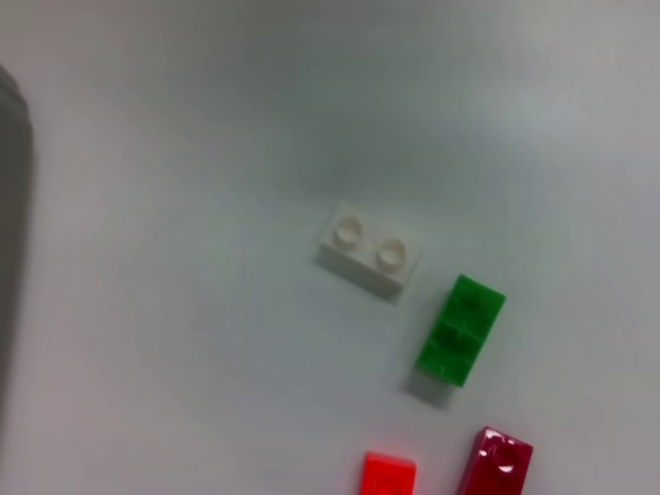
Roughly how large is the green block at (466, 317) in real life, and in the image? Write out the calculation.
Physical span ≈ 3.2 cm
Opposite edges: (437, 377), (482, 285)
Apparent span = sqrt((482 - 437)^2 + (377 - 285)^2) = 102 px
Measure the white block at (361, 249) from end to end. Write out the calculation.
Physical span ≈ 3.2 cm
Opposite edges: (325, 231), (410, 273)
Apparent span = sqrt((410 - 325)^2 + (273 - 231)^2) = 95 px
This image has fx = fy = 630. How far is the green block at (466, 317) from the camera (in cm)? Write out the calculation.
Depth = focal length * physical span / apparent span = 630 * 3.2 / 102 = 19.8 cm
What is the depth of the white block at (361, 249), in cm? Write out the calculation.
Depth = focal length * physical span / apparent span = 630 * 3.2 / 95 = 21.2 cm
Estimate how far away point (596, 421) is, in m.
0.199
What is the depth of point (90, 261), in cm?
22.0
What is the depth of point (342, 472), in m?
0.201
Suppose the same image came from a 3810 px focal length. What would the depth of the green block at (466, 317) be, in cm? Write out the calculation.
Depth = focal length * physical span / apparent span = 3810 * 3.2 / 102 = 119.5 cm
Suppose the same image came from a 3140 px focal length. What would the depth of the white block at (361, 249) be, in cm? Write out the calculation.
Depth = focal length * physical span / apparent span = 3140 * 3.2 / 95 = 105.8 cm
